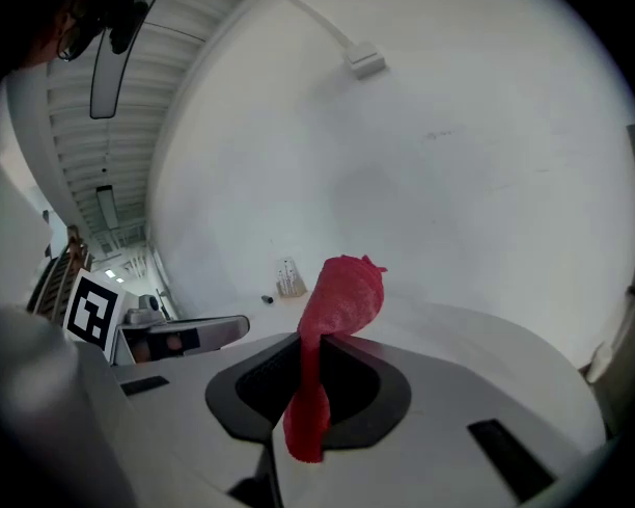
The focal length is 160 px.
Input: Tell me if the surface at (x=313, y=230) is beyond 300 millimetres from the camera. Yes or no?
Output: Yes.
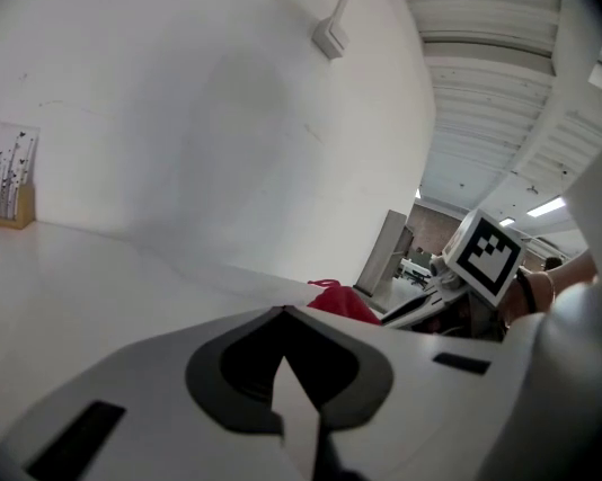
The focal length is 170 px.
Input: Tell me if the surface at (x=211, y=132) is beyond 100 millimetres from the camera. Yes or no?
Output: Yes.
